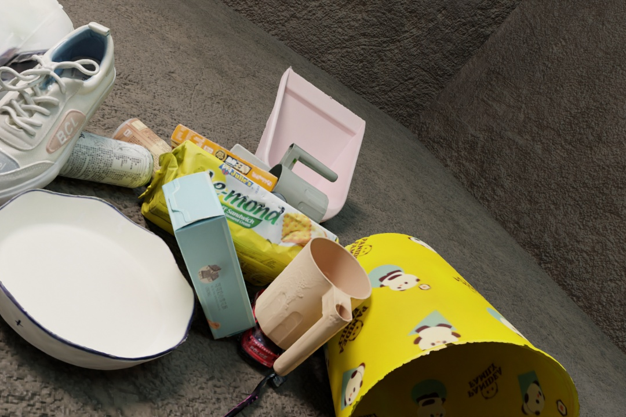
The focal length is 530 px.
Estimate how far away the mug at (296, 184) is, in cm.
90.8
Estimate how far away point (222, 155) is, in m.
0.730
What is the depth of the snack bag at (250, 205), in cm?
65.6
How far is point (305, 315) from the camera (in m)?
0.518
